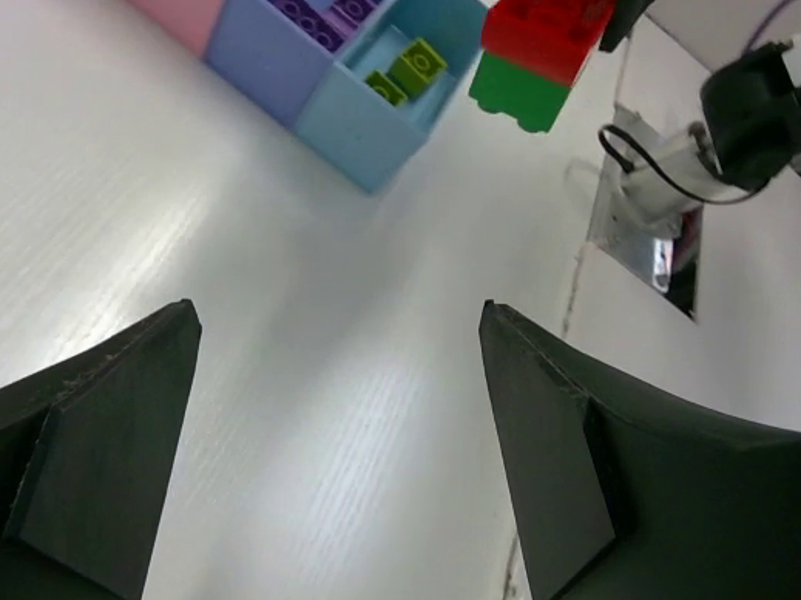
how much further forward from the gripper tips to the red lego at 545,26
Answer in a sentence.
The along-axis distance from the fingertips to the red lego at 545,26 works out to 8.2 cm.
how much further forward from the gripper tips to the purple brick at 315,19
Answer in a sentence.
The along-axis distance from the fingertips to the purple brick at 315,19 works out to 33.0 cm.
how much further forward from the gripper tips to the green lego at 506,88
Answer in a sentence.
The along-axis distance from the fingertips to the green lego at 506,88 works out to 8.5 cm.
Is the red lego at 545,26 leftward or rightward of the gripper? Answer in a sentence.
To grasp the red lego at 545,26, the jaws have to slide right.
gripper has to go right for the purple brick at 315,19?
Nope.
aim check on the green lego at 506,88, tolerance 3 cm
Nope.
